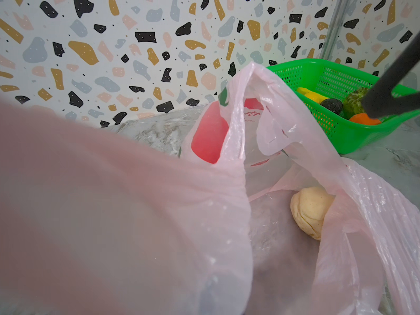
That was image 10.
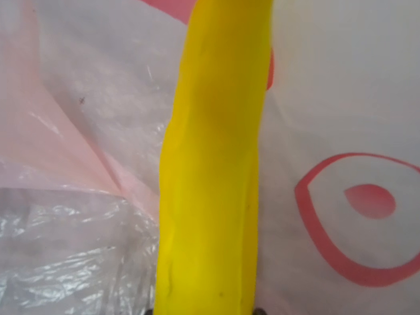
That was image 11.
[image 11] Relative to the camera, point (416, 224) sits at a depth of 11.3 cm.
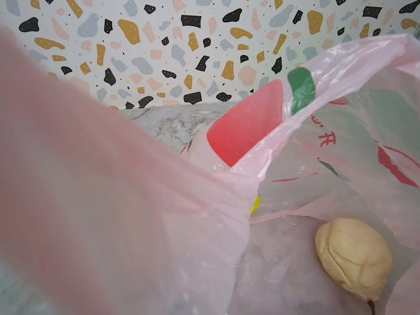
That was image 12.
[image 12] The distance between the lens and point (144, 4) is 48.6 cm.
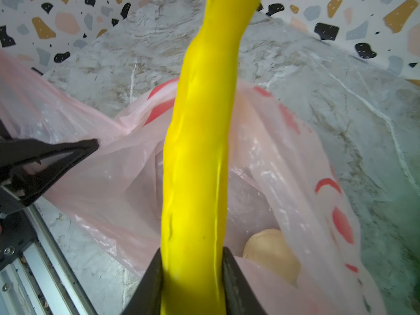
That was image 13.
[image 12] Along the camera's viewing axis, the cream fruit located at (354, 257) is 24.8 cm out.
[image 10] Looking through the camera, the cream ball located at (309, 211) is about 25.7 cm away.
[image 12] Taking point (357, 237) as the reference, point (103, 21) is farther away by 22.3 cm.
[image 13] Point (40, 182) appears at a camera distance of 14.4 cm.
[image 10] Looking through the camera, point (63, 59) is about 46.7 cm away.
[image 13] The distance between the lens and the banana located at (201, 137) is 7.4 cm.
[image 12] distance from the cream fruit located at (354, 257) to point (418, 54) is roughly 20.6 cm
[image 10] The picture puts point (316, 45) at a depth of 69.7 cm.
